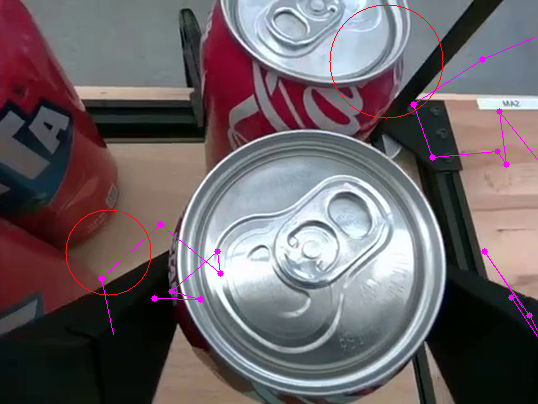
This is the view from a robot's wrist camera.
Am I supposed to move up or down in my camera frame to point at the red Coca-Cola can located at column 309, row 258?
Camera frame says up.
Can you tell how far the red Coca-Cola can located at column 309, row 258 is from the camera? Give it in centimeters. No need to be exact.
Roughly 7 centimetres from the viewpoint.
